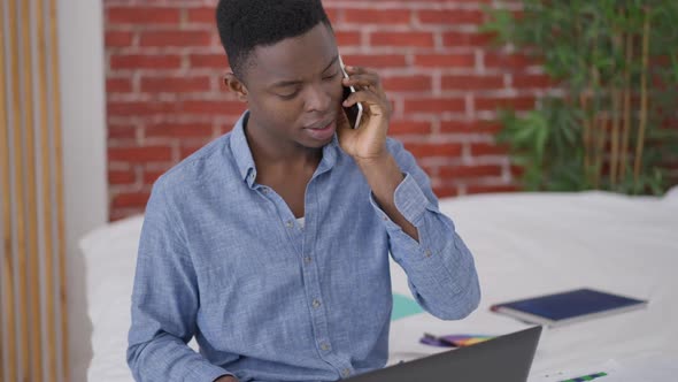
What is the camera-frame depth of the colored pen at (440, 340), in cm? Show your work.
Edges: (422, 337), (456, 346)
Physical size across the view ~ 7.4 cm
Size in pixels = sqrt((456 - 422)**2 + (346 - 337)**2) = 35 px
Focal length ~ 1470 px
Depth = focal length * physical size / size in pixels = 1470 * 7.4 / 35 = 310.8 cm
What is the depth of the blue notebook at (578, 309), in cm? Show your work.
Edges: (489, 309), (647, 301)
Physical size across the view ~ 33.5 cm
Size in pixels = sqrt((647 - 489)**2 + (309 - 301)**2) = 158 px
Depth = focal length * physical size / size in pixels = 1470 * 33.5 / 158 = 311.7 cm
